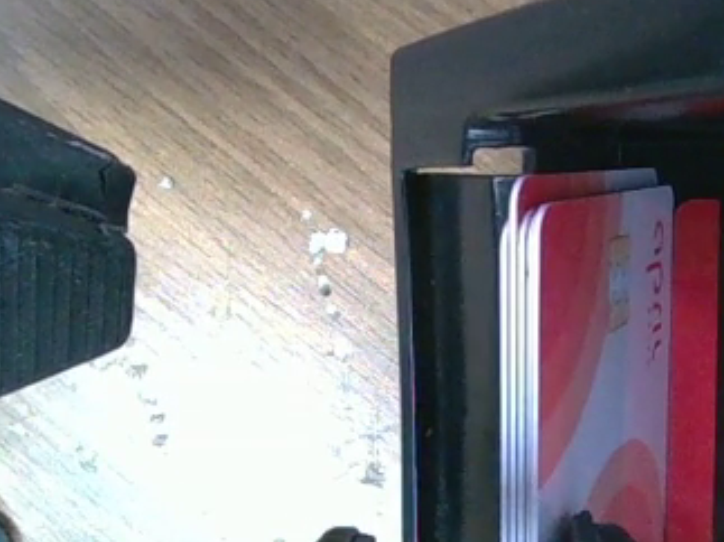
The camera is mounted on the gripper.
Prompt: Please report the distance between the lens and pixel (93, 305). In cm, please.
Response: 10.0 centimetres

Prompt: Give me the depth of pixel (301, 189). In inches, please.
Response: 5.9 inches

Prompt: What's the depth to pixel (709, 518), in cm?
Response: 12.8 centimetres

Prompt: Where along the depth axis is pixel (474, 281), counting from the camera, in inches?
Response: 4.0 inches

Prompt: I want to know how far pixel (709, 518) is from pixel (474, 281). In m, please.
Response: 0.061 metres

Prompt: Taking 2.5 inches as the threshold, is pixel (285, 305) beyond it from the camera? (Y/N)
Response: Y

